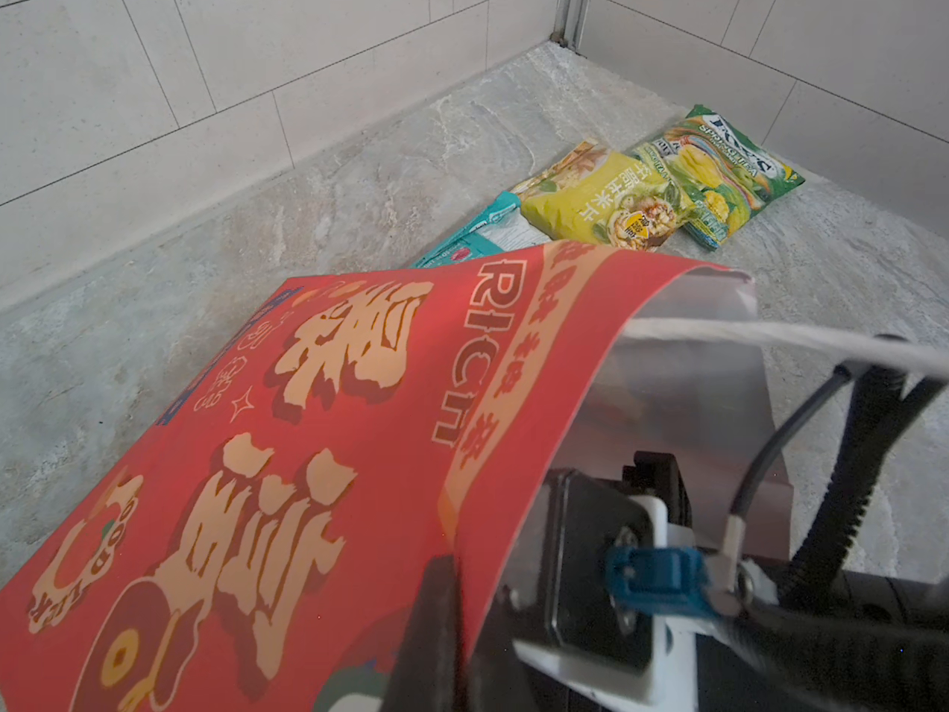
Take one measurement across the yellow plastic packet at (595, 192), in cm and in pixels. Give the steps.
True size ≈ 16.9 cm
Edge pixels: (522, 182), (693, 207)
Size in the image = √((693 − 522)² + (207 − 182)²) = 173 px
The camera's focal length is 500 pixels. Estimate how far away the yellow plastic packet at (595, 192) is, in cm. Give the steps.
Distance from the camera = focal length × true size ÷ size in the image = 500 × 16.9 ÷ 173 = 48.8 cm
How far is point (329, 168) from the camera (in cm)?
52.6
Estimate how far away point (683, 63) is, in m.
0.694
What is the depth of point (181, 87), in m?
0.447
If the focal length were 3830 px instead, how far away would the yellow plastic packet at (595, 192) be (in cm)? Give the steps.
Distance from the camera = focal length × true size ÷ size in the image = 3830 × 16.9 ÷ 173 = 374.1 cm
